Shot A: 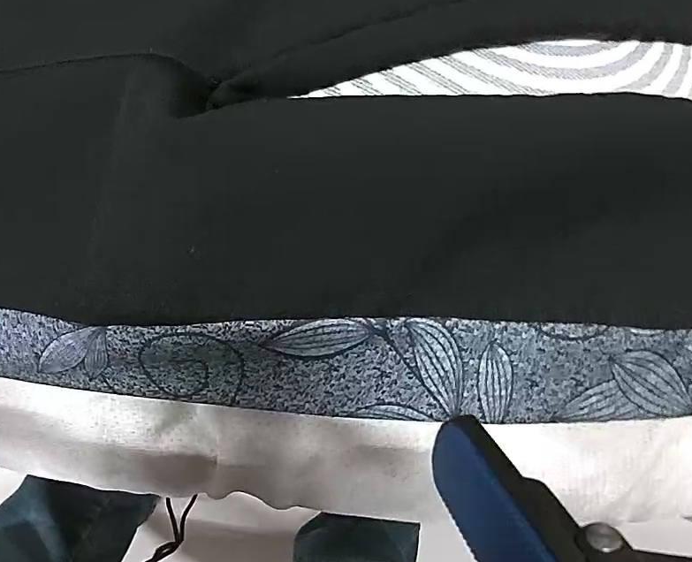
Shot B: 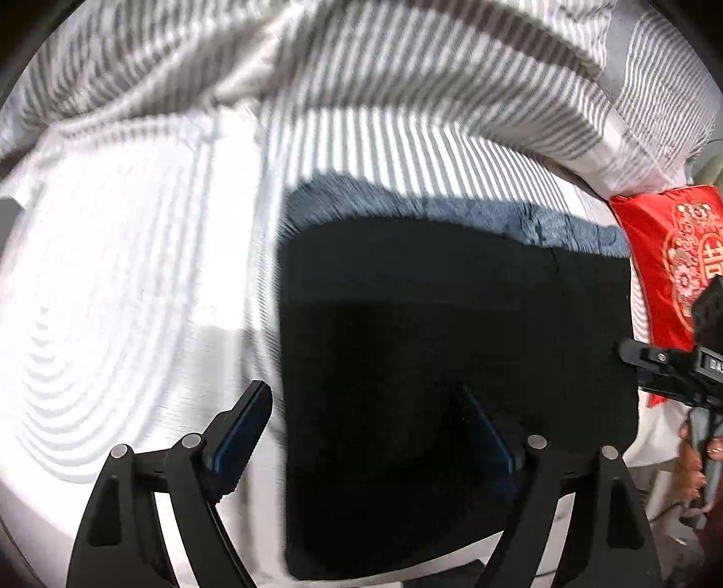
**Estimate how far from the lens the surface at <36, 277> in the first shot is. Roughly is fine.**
0.24 meters

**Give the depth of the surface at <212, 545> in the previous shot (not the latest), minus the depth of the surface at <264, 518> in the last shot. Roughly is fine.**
0.65 meters

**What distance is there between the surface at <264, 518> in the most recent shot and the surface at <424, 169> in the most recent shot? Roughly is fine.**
0.29 meters

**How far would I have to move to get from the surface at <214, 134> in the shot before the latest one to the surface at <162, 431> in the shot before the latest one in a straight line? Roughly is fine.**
0.15 meters

